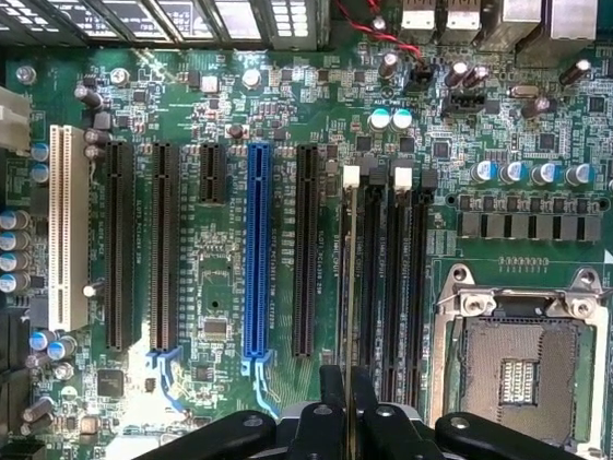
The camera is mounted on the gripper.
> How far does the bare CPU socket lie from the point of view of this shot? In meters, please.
0.18 metres
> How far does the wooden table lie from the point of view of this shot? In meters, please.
I don't see any wooden table in this image.
